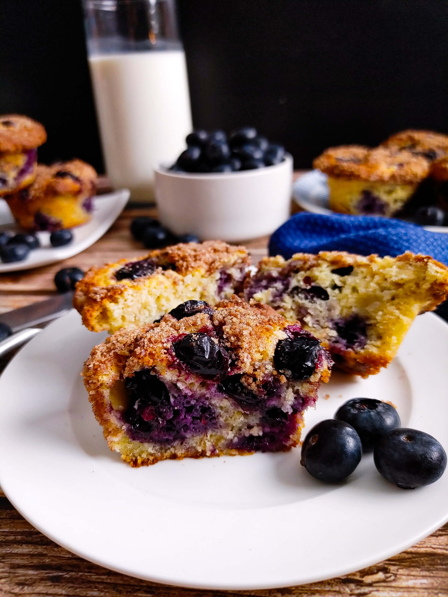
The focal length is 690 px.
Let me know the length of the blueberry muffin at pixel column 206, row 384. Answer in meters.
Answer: 0.070 m.
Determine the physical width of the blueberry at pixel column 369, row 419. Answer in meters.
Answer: 0.018 m.
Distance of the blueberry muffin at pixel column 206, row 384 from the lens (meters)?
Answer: 0.200 m.
